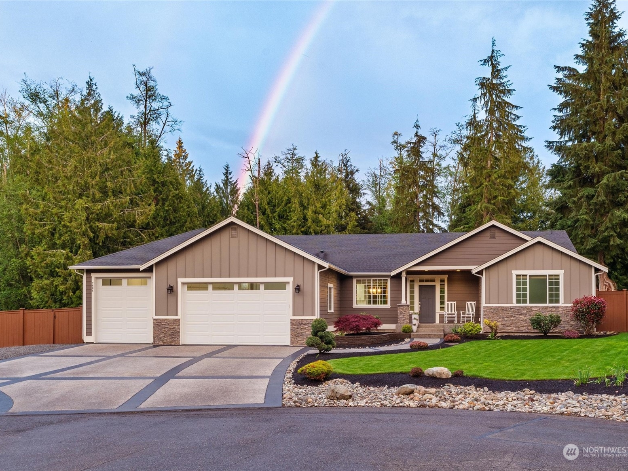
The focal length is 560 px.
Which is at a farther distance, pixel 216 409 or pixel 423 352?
pixel 423 352

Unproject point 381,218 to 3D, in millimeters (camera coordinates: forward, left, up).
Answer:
(44668, -5426, 1333)

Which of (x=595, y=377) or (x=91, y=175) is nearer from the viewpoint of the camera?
(x=595, y=377)

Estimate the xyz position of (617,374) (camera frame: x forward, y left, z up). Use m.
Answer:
(10.65, -5.80, -2.66)

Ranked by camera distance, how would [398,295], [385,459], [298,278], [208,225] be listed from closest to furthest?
[385,459] → [298,278] → [398,295] → [208,225]

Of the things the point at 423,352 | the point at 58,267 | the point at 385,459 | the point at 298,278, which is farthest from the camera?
the point at 58,267

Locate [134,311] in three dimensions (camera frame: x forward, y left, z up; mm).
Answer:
(20419, 6603, -2817)

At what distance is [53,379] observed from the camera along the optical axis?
12689mm

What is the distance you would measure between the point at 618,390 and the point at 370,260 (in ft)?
48.7

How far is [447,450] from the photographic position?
22.1ft

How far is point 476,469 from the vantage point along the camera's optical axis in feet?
19.8

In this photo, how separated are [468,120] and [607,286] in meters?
13.9

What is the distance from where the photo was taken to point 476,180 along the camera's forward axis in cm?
3495

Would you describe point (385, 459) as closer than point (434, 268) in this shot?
Yes

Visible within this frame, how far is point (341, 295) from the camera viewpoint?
23619 mm

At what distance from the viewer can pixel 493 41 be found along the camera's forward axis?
34.8 metres

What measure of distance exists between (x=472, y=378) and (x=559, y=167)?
22667 mm

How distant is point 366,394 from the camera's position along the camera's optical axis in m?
10.7

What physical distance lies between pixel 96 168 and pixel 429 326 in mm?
19107

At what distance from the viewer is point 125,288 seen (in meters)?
20.6

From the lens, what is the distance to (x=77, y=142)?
1180 inches

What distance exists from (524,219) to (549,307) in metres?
20.5

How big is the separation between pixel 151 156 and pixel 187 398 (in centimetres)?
2631
